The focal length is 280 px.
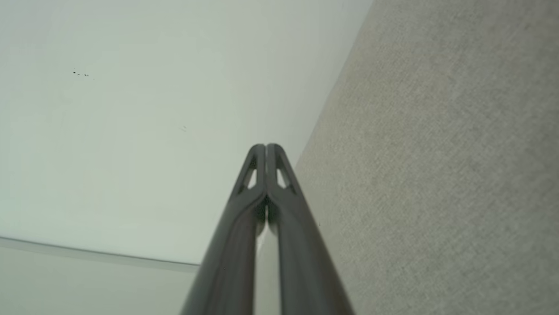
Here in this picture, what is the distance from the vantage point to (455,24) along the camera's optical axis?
7.84 inches

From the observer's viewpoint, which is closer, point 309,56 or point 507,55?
point 507,55

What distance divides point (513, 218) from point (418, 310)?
3.46 inches

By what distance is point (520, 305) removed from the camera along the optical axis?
138 mm

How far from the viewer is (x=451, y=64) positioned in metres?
0.197

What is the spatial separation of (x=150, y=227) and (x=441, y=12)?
1.012 meters

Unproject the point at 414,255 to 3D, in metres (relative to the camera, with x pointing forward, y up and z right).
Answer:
(0.202, -0.067, 0.093)

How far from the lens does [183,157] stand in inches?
30.24

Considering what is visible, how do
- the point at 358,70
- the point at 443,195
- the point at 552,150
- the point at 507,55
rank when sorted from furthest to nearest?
the point at 358,70
the point at 443,195
the point at 507,55
the point at 552,150

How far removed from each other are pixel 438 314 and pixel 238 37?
0.553 m

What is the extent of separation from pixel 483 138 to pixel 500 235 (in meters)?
0.054

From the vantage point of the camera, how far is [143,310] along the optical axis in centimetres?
97.8

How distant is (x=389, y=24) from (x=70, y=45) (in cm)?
65.2

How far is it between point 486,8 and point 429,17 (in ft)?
0.184

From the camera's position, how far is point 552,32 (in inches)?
5.41

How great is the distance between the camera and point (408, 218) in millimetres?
213

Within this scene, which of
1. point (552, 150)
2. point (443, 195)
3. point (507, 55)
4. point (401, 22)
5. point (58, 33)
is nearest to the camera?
point (552, 150)

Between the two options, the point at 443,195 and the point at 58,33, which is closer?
the point at 443,195

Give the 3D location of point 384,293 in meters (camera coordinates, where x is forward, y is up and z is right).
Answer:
(0.223, -0.103, 0.080)

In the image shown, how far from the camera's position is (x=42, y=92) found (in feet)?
2.082

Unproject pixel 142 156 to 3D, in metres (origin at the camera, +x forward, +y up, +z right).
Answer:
(0.763, 0.003, -0.388)

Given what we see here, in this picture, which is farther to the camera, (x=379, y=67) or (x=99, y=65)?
(x=99, y=65)

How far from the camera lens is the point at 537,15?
0.145 metres
